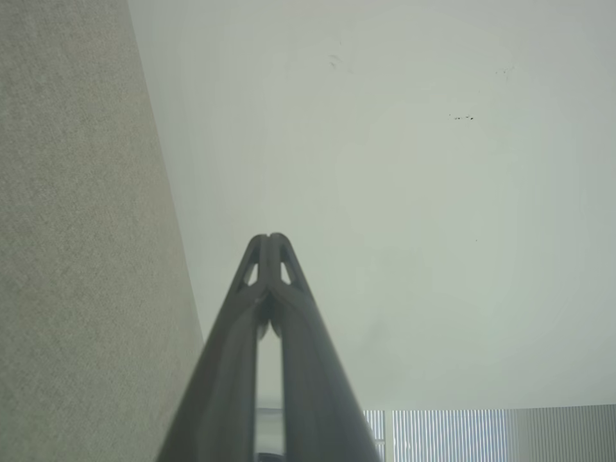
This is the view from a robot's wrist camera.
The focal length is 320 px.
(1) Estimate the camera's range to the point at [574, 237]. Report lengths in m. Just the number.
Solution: 0.734
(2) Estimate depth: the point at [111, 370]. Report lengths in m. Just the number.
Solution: 0.239
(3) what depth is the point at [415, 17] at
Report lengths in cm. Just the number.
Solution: 49.6
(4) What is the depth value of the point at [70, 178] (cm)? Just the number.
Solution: 18.9
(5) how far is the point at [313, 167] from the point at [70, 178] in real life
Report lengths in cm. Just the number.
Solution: 49.1
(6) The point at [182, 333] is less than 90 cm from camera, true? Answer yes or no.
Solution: Yes
